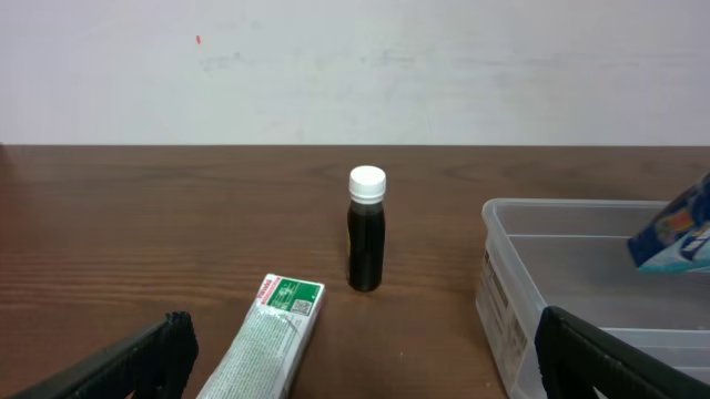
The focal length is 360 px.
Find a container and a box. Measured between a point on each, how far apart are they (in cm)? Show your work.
Container: at (558, 264), depth ≈ 30.6 cm
Box: at (252, 375), depth ≈ 23.1 cm
Gap in the image plane ≈ 24.7 cm
Depth gap = 30.6 - 23.1 = 7.5 cm
Total distance = √(gap in the image plane² + depth gap²) = √(24.7² + 7.5²) = 25.8 cm
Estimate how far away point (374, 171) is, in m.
0.30
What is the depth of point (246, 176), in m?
0.52
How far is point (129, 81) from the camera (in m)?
0.55
